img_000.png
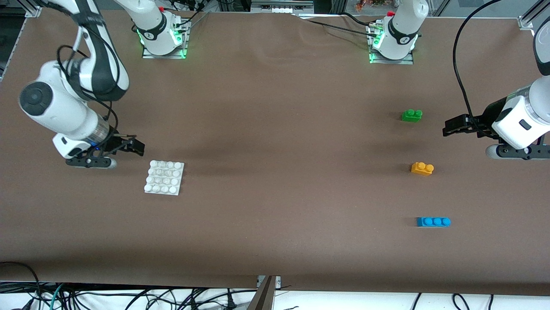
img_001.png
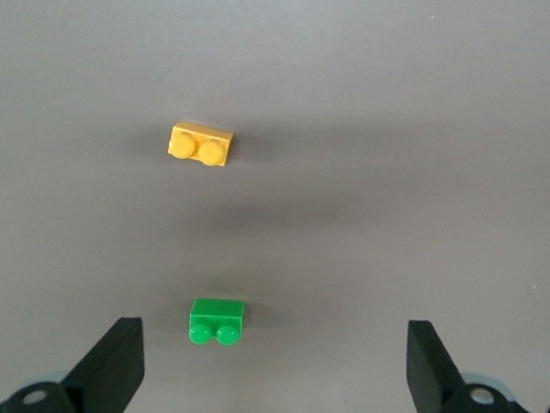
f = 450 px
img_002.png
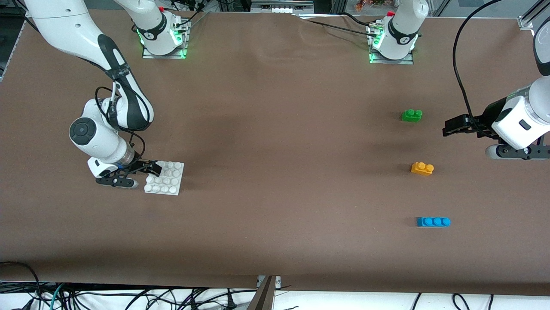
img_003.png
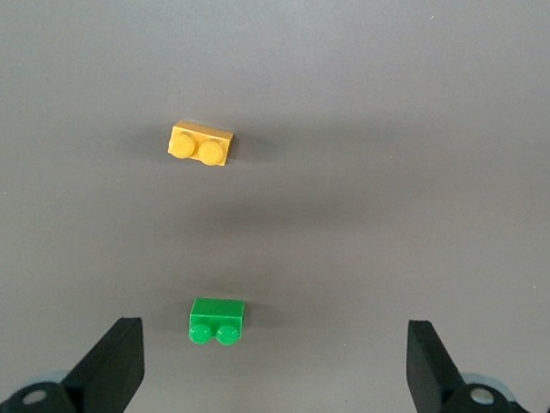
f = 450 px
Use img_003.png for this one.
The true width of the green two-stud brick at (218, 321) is 64 mm.
